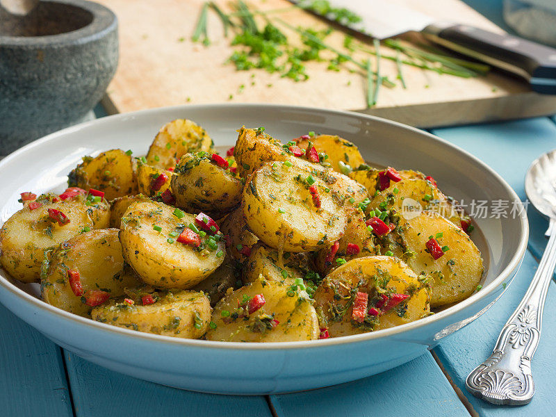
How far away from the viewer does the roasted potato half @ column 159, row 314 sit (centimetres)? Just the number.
40.0
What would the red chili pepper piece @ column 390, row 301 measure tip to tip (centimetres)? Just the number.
1.6
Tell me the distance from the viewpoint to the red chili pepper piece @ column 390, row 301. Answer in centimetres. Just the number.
42.4
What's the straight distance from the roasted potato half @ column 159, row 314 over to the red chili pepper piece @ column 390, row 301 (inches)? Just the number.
4.3
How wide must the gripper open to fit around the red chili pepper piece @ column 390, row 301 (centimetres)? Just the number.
0.7
